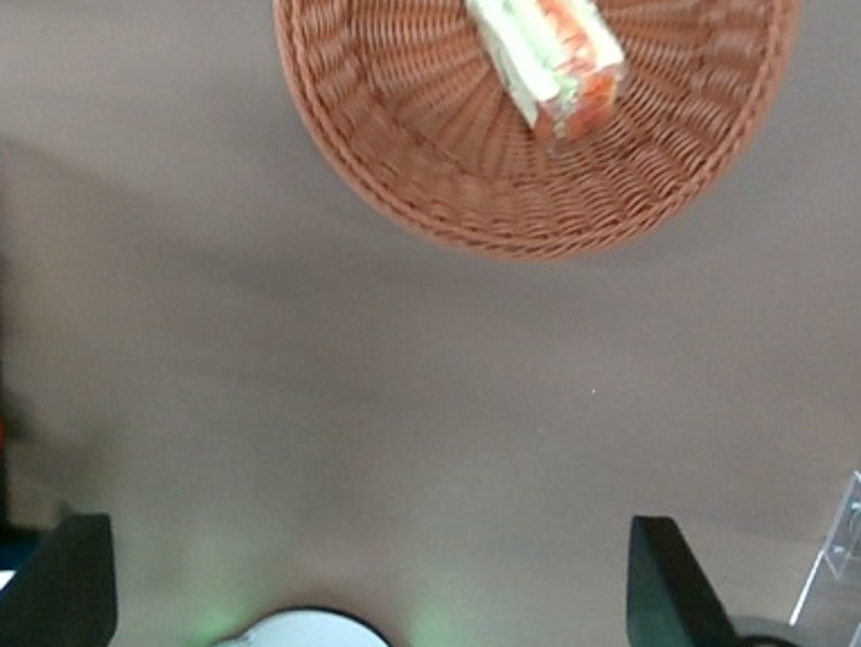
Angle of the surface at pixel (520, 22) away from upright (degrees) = 40
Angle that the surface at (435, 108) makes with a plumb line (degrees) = 87
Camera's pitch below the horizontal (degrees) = 64
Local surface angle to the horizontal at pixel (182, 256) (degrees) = 0
